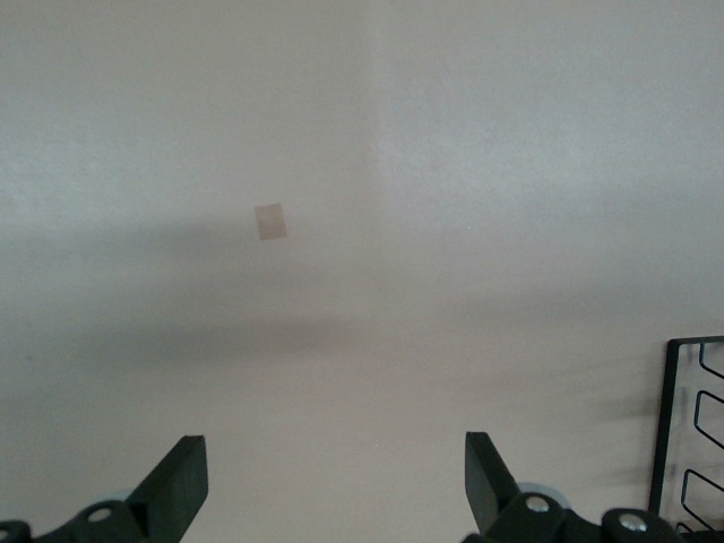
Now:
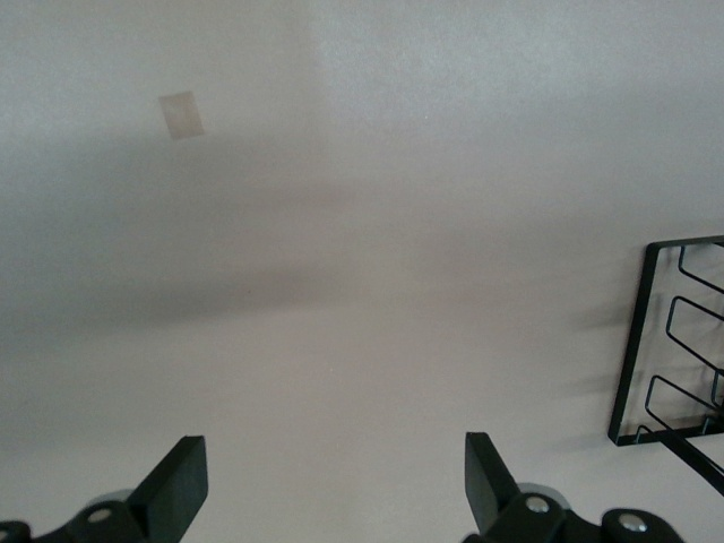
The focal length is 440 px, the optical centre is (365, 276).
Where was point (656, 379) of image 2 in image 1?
[690, 473]
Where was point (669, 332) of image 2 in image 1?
[697, 425]
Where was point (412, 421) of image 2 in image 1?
[449, 502]
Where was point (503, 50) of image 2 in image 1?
[532, 177]
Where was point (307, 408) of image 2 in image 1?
[351, 483]
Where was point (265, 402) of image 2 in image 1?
[313, 474]
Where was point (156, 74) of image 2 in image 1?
[255, 190]
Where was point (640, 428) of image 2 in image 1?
[679, 525]
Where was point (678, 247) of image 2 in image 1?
[697, 344]
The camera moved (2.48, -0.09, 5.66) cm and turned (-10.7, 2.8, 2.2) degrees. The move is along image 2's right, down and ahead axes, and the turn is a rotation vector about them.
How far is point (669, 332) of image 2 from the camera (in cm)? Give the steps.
In image 1: (697, 425)
Lens distortion: small
With the camera's turn undone = (697, 425) rotated by (10.7, -2.8, -2.2) degrees = (656, 323)
Shift in x = 656 - 669 = -13 px
Pixels from centre = 656 - 365 = 291 px
Depth = (focal length * move right - pixels from centre * move ahead) / shift = (440 * 2.48 - 291 * 5.66) / (-13) = (1091.2 - 1647.06) / (-13) = -555.86 / (-13) = 42.8 cm
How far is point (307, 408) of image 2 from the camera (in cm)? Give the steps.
In image 1: (351, 483)
Lens distortion: small
With the camera's turn undone = (351, 483) rotated by (10.7, -2.8, -2.2) degrees = (337, 391)
Shift in x = 337 - 307 = 30 px
Pixels from centre = 337 - 365 = -28 px
Depth = (focal length * move right - pixels from centre * move ahead) / shift = (440 * 2.48 - (-28) * 5.66) / 30 = (1091.2 - (-158.48)) / 30 = 1249.68 / 30 = 41.7 cm
